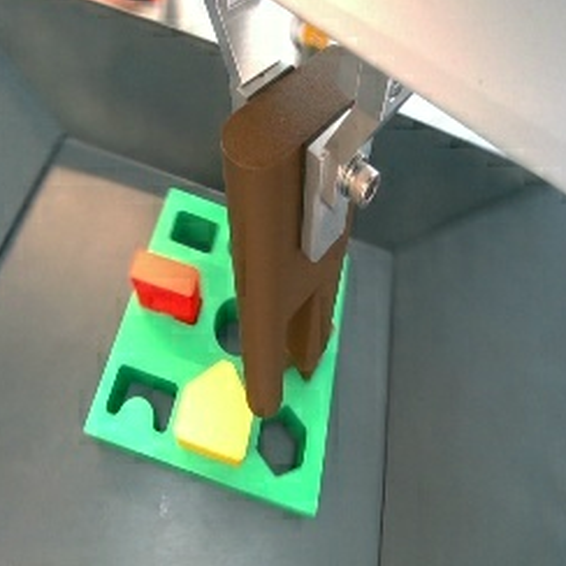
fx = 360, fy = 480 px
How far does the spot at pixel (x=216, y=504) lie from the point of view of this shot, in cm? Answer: 37.9 centimetres
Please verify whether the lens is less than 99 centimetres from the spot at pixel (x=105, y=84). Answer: yes
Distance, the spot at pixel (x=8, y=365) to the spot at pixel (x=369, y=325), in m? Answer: 0.429 metres
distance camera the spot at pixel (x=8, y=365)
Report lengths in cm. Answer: 38.9 centimetres
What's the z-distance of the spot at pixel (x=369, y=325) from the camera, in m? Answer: 0.483 metres
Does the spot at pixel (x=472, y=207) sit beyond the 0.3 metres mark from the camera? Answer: yes
